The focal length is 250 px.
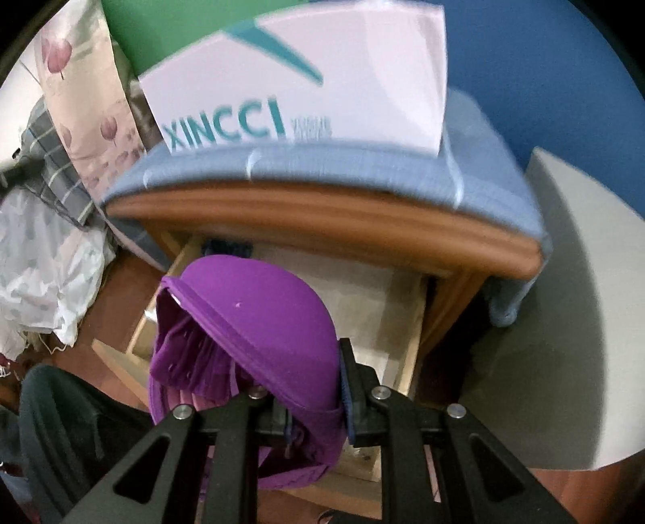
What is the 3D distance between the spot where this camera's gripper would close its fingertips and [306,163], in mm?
104

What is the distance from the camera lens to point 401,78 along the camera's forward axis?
11.5cm

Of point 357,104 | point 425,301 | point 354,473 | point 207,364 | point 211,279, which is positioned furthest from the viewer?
point 425,301

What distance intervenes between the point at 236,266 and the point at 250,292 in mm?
15

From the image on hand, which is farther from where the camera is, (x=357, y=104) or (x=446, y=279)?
(x=446, y=279)

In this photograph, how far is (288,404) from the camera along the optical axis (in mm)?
69

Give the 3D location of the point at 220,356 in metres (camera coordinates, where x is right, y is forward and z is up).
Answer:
(-0.048, 0.110, -0.038)

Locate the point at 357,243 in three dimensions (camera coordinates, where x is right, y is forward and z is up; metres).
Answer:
(0.024, 0.150, 0.021)

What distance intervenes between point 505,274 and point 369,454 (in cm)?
24.4

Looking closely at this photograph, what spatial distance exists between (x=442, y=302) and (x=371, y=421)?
0.200 m

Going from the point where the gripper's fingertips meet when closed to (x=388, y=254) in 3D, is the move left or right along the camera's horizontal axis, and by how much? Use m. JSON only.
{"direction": "right", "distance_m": 0.055}

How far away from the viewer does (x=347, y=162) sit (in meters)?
0.129

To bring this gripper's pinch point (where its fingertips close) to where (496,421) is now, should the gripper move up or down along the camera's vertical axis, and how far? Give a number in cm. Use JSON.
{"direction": "down", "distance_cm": 14.5}

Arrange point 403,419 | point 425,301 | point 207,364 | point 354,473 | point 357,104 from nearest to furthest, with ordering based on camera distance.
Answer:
point 403,419 → point 207,364 → point 357,104 → point 354,473 → point 425,301

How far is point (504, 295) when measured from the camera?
183mm

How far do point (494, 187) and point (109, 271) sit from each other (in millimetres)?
1373

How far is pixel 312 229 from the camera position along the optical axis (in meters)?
0.152

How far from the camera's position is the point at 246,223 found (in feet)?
0.560

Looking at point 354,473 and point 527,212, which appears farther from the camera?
point 354,473

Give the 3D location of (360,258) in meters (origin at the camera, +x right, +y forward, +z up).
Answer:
(0.038, 0.220, 0.018)

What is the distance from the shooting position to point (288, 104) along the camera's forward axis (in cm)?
15.8

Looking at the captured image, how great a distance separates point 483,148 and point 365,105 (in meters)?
0.107

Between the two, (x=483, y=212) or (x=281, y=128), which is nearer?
(x=483, y=212)

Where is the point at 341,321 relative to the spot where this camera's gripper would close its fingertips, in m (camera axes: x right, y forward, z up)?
(0.030, 0.206, -0.022)

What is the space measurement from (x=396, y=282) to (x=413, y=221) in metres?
0.236

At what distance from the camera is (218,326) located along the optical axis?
0.070 m

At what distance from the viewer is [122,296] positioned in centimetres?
79.1
